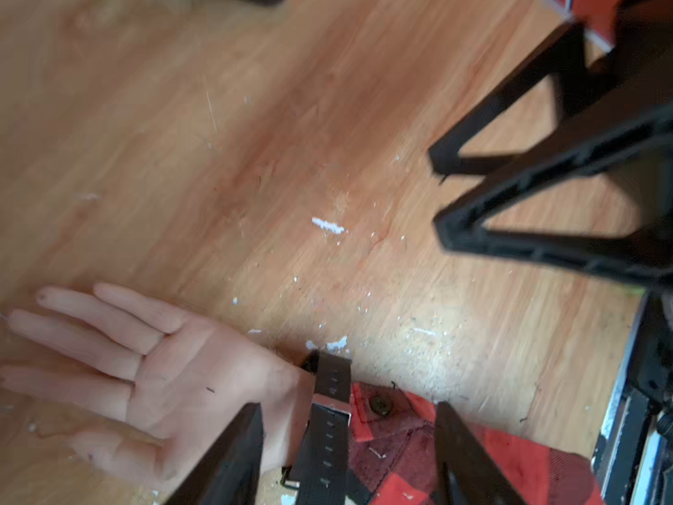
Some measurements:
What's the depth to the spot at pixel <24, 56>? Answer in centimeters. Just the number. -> 24.5
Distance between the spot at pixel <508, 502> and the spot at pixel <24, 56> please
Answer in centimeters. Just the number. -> 38.1
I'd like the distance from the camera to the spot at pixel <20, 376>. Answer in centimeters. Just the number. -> 19.4
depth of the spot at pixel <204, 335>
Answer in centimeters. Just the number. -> 20.0
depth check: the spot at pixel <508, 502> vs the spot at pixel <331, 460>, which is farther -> spot at pixel <331, 460>
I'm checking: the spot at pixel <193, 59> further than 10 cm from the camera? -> Yes.
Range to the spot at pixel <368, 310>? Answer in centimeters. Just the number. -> 25.8
